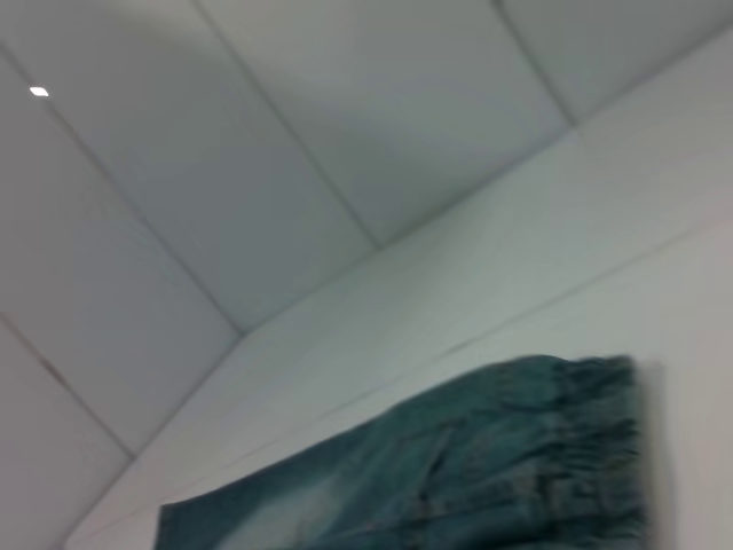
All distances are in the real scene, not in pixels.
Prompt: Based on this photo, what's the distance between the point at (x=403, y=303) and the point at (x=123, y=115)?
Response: about 72.5 centimeters

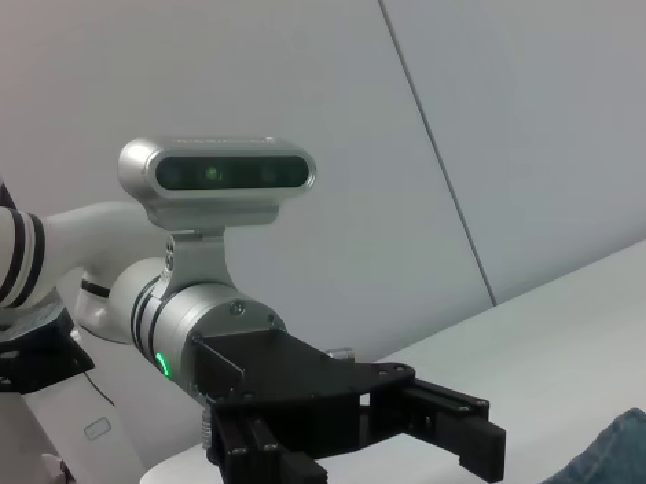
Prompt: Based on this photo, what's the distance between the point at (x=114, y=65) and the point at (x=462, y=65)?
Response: about 33.7 centimeters

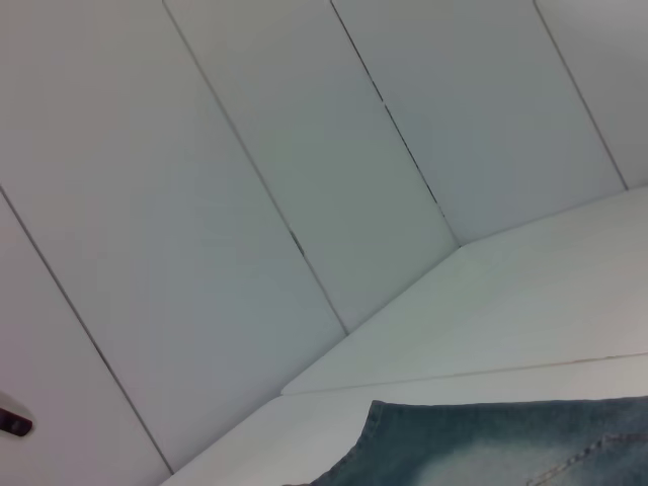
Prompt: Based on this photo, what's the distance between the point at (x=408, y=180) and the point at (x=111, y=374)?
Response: about 70.5 centimeters

